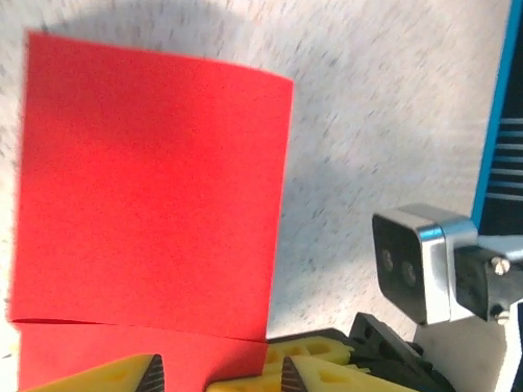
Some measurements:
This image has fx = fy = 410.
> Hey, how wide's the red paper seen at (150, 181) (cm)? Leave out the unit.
9.3
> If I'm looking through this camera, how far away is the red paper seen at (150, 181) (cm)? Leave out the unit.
14.7
